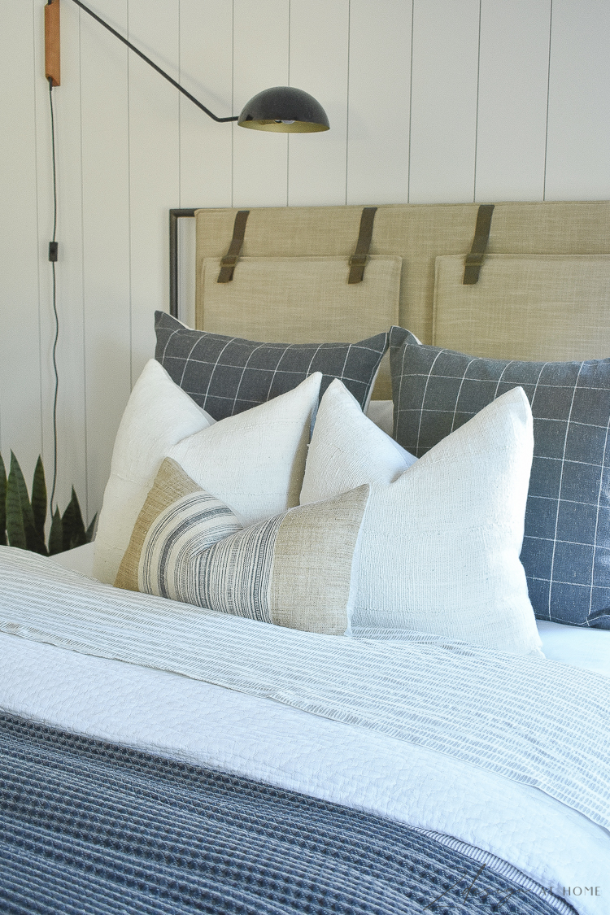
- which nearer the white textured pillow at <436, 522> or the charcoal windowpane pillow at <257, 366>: The white textured pillow.
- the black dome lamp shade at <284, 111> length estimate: 0.19m.
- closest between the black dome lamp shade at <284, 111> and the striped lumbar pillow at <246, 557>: The striped lumbar pillow.
